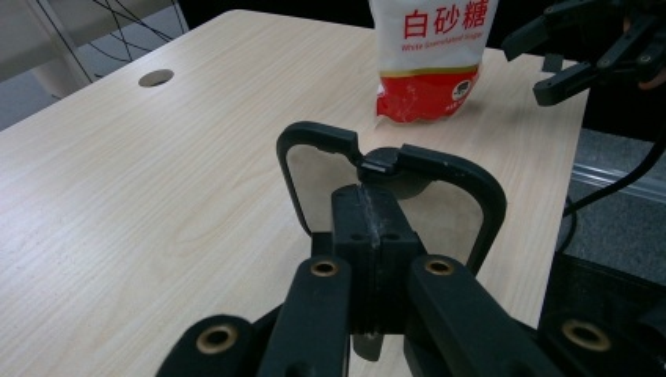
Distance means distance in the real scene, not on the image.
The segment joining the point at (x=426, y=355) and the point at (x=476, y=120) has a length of 32.5 cm.
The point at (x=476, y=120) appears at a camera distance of 35.0 cm.
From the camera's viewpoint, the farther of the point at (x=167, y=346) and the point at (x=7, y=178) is the point at (x=7, y=178).
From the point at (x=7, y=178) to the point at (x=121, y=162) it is 11.6 cm.
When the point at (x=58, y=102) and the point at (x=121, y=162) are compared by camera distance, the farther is the point at (x=58, y=102).
